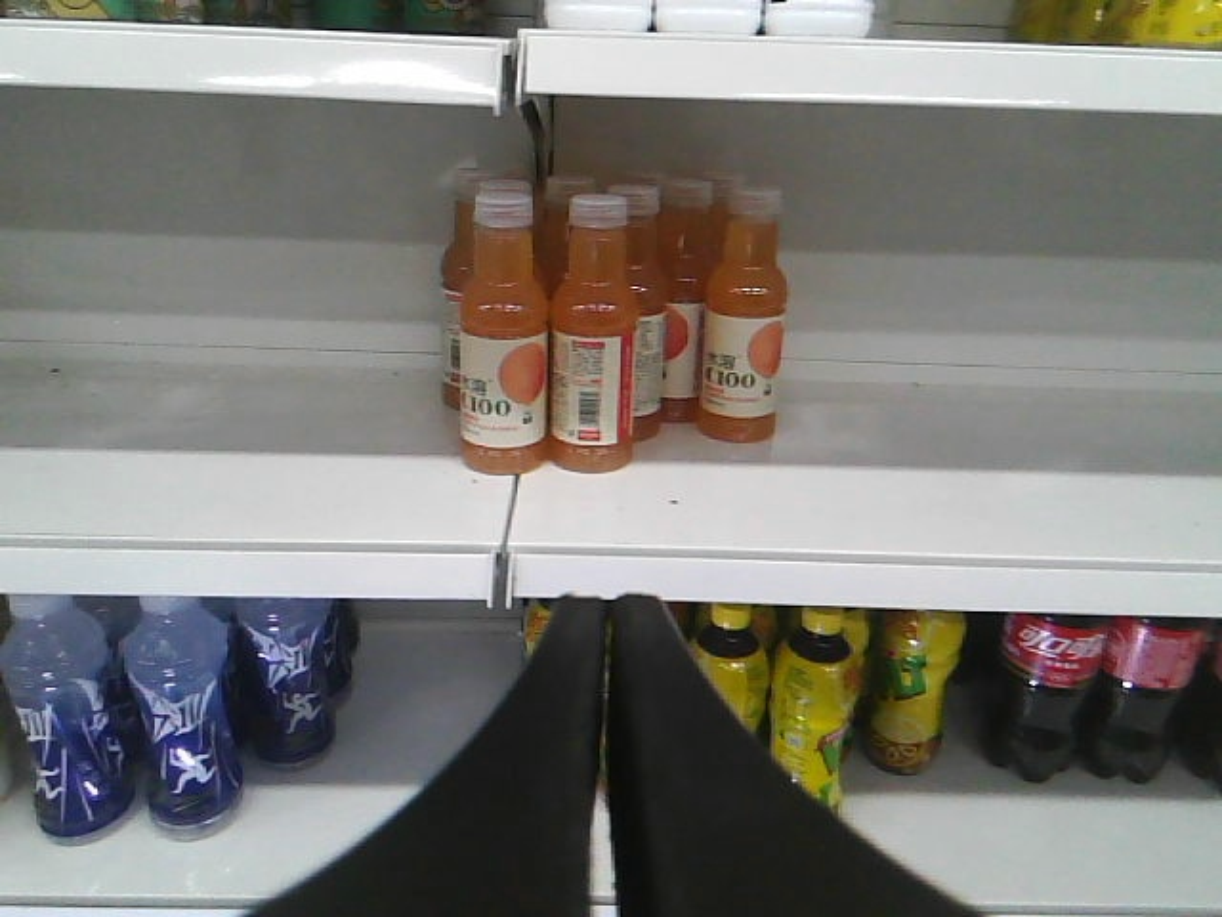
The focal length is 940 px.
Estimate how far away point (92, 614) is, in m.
0.714
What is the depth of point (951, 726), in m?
0.884
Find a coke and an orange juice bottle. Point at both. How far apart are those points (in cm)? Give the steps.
Coke: at (1051, 650), depth ≈ 77.6 cm
Orange juice bottle: at (749, 291), depth ≈ 71.9 cm
Difference across the image ≈ 38.2 cm
Depth difference = 77.6 - 71.9 = 5.7 cm
Straight-line distance = √(difference across the image² + depth difference²) = √(38.2² + 5.7²) = 38.6 cm
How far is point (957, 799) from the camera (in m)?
0.806
